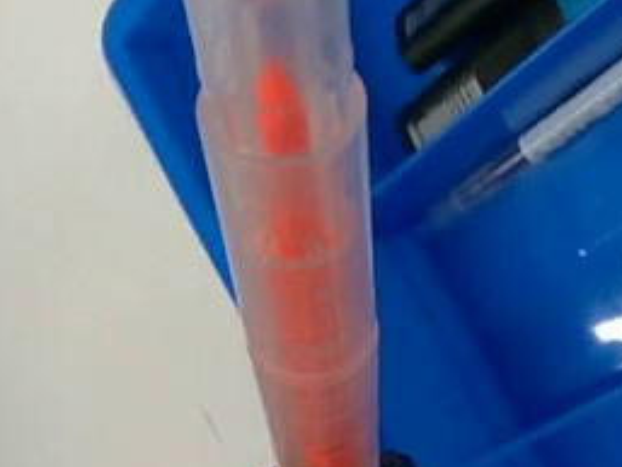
Operator: What's the range from the camera to the spot at (x=390, y=78)? (Unit: millimetres)
Robot: 327mm
Operator: What distance separates the spot at (x=620, y=100) from the spot at (x=301, y=315)? (Unit: millimetres)
Robot: 206mm
Operator: Work out how far the spot at (x=620, y=100) is from the camera's viewpoint. (Unit: millimetres)
Robot: 271mm
Operator: How far is the spot at (x=269, y=127) away from the spot at (x=390, y=424)? (Unit: millimetres)
Robot: 216mm
Operator: Work out how far the spot at (x=439, y=37) is from the spot at (x=390, y=78). (Unit: millimetres)
Robot: 34mm
